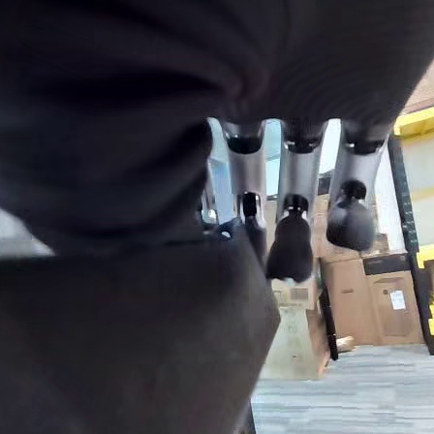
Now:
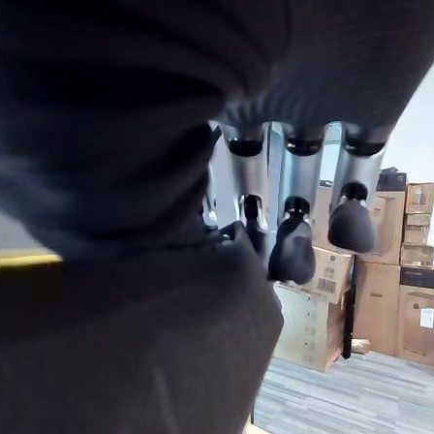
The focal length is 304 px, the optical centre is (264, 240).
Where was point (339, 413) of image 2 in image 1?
[341, 414]
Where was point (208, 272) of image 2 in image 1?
on the gripper
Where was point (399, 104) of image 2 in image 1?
on the gripper
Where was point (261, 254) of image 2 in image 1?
on the gripper
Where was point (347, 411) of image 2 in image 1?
[348, 410]
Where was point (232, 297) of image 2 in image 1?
on the gripper
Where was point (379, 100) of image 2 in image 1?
on the gripper
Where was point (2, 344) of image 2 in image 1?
on the gripper
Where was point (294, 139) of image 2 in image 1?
on the gripper
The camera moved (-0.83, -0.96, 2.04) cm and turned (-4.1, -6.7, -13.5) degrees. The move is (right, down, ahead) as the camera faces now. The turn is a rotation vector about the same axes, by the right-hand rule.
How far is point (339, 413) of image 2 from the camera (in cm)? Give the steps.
Same point in image 1: (341, 414)
Lens distortion: small
Corrected for the turn = (341, 414) rotated by (4.1, 6.7, 13.5) degrees = (335, 408)
Disparity in y = 408 - 413 = -5 px, too small to triangulate
Depth ≈ 133.1 cm
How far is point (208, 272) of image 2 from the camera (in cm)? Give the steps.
Same point in image 1: it moves with the camera, so can't triangulate
Depth ≈ 8.4 cm
